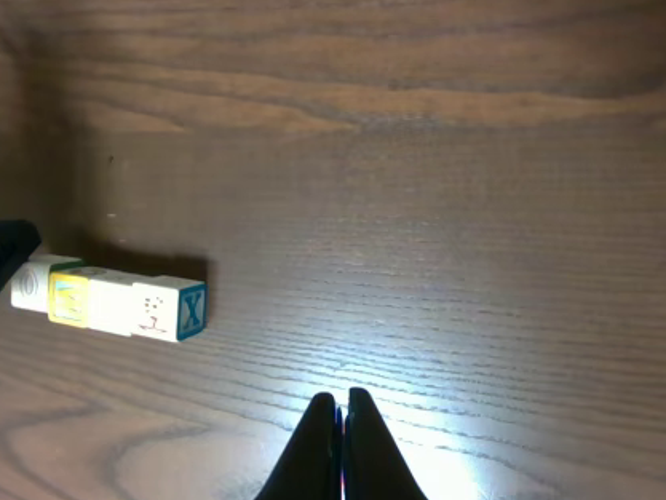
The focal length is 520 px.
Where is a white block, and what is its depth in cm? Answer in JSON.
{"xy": [171, 296], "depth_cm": 28.4}
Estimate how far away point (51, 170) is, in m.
0.34
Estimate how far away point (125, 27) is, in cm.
31.6
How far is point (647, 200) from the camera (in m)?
0.23
